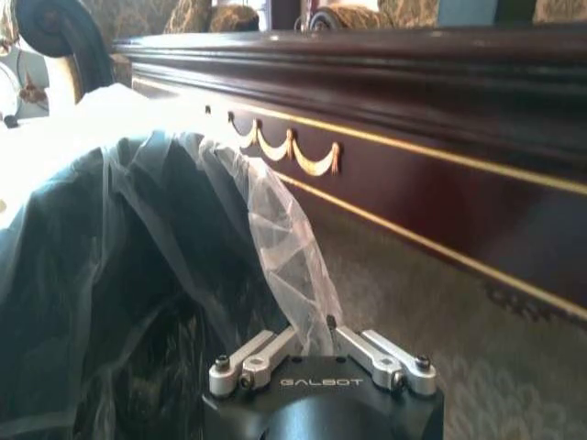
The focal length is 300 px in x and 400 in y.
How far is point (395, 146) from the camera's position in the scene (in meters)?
0.41

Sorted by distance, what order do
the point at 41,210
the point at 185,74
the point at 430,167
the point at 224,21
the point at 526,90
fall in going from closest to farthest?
1. the point at 41,210
2. the point at 526,90
3. the point at 430,167
4. the point at 185,74
5. the point at 224,21

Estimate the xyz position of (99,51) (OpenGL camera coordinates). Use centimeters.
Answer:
(-91.1, 60.9, -138.4)

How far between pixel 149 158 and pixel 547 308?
16.17 inches

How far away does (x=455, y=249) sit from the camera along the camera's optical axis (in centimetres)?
39.3

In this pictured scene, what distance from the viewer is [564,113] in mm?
276

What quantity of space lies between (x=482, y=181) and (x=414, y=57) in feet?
0.44

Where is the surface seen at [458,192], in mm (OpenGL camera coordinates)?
(200, 32, -369)

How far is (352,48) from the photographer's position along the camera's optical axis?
392 mm

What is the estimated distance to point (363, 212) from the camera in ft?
1.59

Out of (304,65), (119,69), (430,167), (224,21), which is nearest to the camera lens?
(430,167)

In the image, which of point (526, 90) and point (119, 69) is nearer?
point (526, 90)

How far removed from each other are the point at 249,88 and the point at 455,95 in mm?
398

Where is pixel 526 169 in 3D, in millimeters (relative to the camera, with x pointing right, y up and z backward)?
(241, 45, -312)

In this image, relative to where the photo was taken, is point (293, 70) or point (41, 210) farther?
point (293, 70)

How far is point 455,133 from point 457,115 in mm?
16

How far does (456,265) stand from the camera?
1.300 ft

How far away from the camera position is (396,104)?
1.271 ft

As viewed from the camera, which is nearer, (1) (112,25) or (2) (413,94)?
(2) (413,94)

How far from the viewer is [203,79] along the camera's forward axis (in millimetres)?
735

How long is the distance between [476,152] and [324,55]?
224 mm

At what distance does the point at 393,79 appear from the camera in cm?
37.6

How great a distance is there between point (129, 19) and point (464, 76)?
2167 mm
